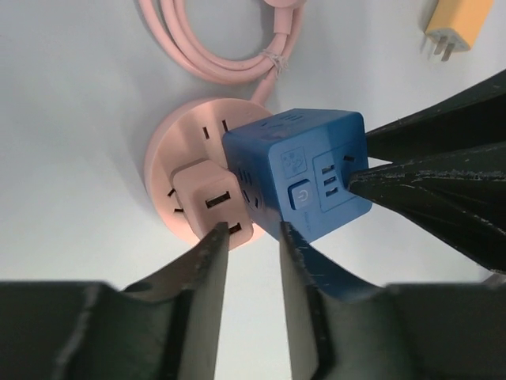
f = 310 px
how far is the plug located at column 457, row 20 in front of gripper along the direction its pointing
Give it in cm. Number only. 18.7
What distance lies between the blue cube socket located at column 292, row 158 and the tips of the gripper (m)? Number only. 0.039
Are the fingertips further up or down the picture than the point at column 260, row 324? up
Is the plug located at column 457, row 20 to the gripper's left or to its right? right
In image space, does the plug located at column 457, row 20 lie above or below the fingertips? above
